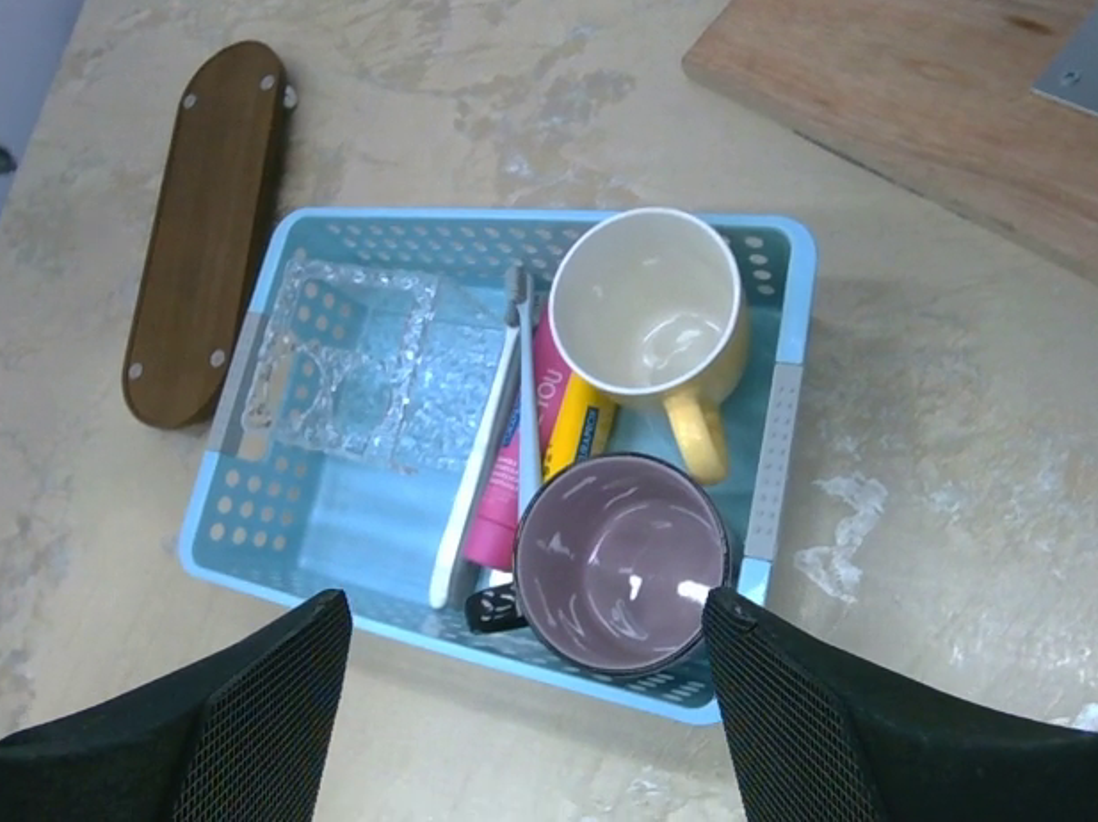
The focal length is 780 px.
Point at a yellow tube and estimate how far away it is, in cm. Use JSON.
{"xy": [584, 420], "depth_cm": 39.0}
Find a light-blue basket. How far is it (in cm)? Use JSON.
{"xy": [317, 511], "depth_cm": 47.7}
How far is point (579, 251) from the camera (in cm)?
33.5
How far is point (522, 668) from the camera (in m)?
0.317
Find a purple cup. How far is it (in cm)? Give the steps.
Position in the image: (621, 545)
Opposite edges: (565, 658), (663, 462)
Apparent size = sqrt((663 - 565)^2 + (658 - 462)^2) = 219 px
True size ≈ 8.7 cm
Depth = focal length * true size / apparent size = 780 * 8.7 / 219 = 31.0 cm
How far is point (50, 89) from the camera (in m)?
0.738
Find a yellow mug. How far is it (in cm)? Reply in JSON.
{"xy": [648, 292], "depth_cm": 38.3}
